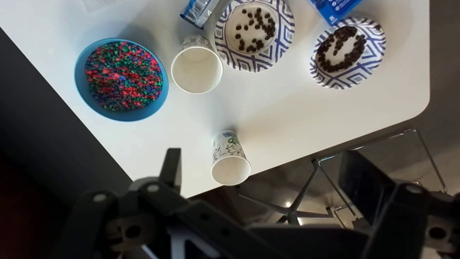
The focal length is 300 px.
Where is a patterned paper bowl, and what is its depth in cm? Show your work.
Location: (286, 33)
Edge pixels: (214, 32), (294, 32)
Size in pixels = 294 - 214 = 80 px
Actual size ≈ 14.9 cm
Depth = focal length × actual size / size in pixels = 300 × 14.9 / 80 = 55.9 cm
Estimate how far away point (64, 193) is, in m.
1.21
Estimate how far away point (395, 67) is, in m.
0.64
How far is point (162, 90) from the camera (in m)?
0.60
